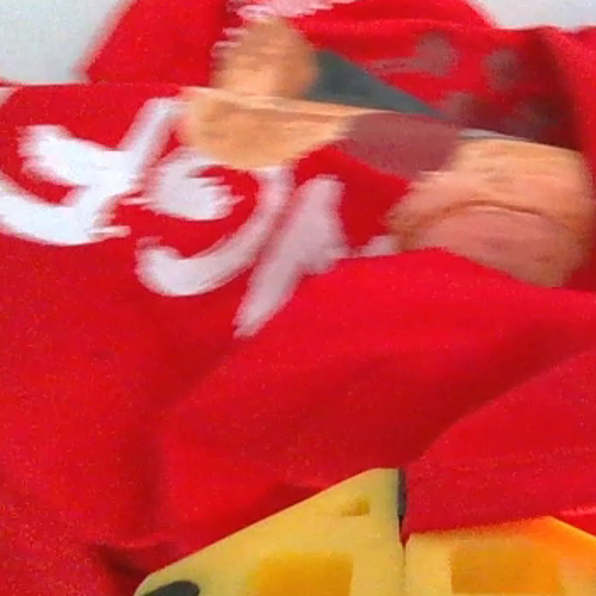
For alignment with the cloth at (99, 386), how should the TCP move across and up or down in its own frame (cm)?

left by 8.8 cm, down by 4.4 cm

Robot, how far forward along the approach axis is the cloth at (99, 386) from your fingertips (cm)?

about 8.7 cm

